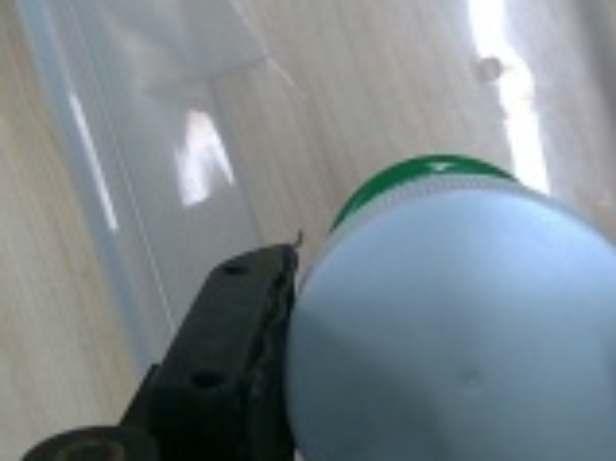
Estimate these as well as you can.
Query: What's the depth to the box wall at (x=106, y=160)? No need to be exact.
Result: About 22 centimeters.
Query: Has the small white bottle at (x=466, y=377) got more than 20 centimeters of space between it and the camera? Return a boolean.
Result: false
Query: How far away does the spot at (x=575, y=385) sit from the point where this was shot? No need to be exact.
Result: I'd say 8 centimeters.
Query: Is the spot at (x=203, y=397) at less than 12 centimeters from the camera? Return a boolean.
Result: true
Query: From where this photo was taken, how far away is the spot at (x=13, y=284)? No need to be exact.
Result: It's about 22 centimeters away.
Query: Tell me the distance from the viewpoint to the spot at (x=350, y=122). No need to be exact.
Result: The spot at (x=350, y=122) sits about 21 centimeters away.
